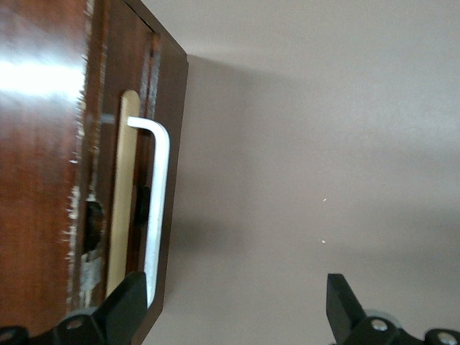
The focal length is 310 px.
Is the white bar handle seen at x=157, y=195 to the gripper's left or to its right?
left

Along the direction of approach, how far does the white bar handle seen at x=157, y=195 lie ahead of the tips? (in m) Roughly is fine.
0.09

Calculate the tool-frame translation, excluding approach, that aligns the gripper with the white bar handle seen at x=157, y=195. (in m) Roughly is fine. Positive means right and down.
(-0.07, -0.04)

